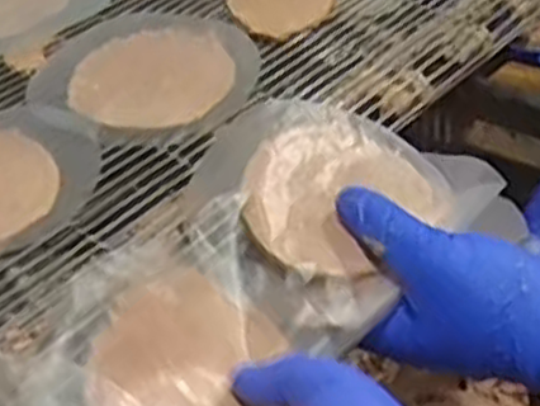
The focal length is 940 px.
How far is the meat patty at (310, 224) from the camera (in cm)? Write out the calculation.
Edges: (243, 206), (449, 206)
True size ≈ 9.5 cm
Size in the image = 449 − 243 = 206 px
Distance = focal length × true size ÷ size in the image = 940 × 9.5 ÷ 206 = 43.3 cm
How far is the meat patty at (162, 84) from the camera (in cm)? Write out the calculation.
Edges: (67, 89), (236, 70)
True size ≈ 9.1 cm
Size in the image = √((236 − 67)² + (89 − 70)²) = 170 px
Distance = focal length × true size ÷ size in the image = 940 × 9.1 ÷ 170 = 50.3 cm
